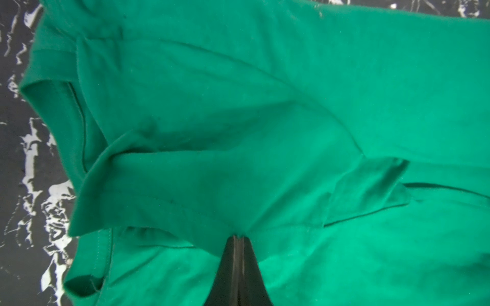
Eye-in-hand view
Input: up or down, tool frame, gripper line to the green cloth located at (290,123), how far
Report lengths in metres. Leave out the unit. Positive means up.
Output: +0.051
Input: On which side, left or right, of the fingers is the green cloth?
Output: right
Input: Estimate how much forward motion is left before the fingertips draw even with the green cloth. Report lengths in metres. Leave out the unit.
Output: 0.047
